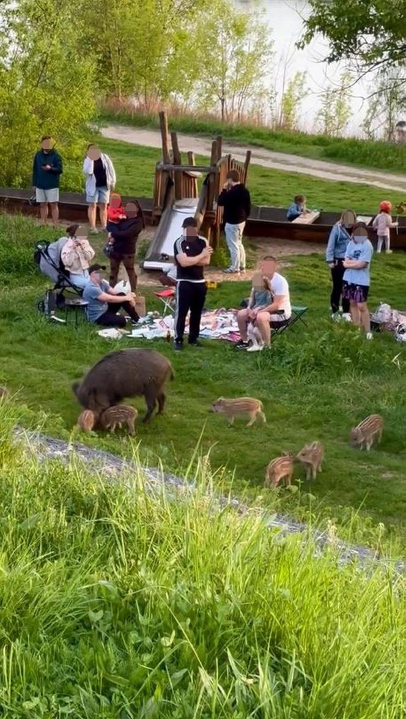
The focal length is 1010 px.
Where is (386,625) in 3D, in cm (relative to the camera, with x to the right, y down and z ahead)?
(84, 122, 462)

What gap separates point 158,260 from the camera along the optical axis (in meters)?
17.0

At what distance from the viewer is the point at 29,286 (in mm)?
15672

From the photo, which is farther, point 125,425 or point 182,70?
point 182,70

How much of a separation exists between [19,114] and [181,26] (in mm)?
20229

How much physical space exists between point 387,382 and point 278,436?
6.48 feet

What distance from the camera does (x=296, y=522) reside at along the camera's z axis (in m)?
7.06

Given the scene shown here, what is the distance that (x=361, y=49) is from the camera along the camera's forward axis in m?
17.4

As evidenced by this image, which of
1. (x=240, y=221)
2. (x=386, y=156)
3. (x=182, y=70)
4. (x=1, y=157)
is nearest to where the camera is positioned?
(x=240, y=221)

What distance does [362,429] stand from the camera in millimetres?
9898

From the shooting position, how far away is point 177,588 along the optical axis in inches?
180

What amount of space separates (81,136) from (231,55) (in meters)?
16.4

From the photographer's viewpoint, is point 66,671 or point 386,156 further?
point 386,156

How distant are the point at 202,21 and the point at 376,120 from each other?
8914mm

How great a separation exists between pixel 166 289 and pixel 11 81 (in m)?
8.07

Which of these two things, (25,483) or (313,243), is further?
(313,243)

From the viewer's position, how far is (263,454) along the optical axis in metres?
9.83

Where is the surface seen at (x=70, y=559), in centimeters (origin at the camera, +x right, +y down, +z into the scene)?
(-66, 100, 502)

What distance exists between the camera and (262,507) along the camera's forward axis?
21.4 ft

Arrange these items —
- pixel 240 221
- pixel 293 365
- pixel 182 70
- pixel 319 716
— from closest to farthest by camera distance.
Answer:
pixel 319 716, pixel 293 365, pixel 240 221, pixel 182 70

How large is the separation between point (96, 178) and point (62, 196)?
2.70 metres

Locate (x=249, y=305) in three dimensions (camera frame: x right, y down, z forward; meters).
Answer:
(0.61, -0.70, 13.15)

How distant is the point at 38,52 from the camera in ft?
71.2
